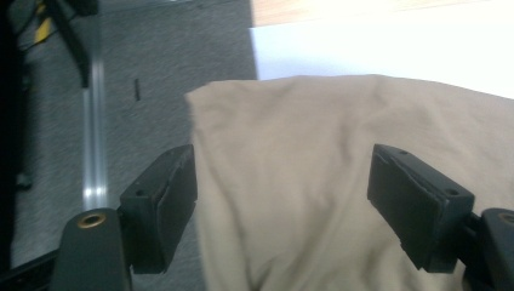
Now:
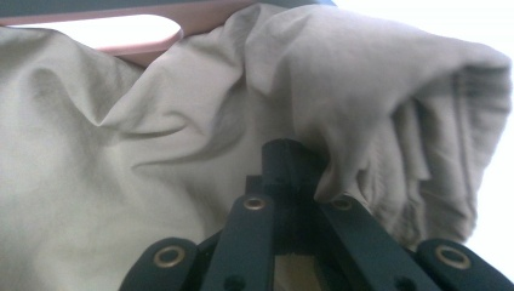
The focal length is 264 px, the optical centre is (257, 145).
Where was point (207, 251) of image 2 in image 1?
on the gripper
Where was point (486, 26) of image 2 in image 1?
out of view
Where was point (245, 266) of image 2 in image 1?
on the gripper
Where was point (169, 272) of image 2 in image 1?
on the gripper
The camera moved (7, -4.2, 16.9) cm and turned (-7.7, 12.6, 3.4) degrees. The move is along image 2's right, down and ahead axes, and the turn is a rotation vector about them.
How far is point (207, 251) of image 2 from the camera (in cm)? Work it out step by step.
Same point in image 1: it moves with the camera, so can't triangulate
Depth by eye ~ 6.5 cm
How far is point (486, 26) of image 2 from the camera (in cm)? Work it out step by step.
Same point in image 1: out of view, so can't triangulate
Depth by eye ~ 19.3 cm
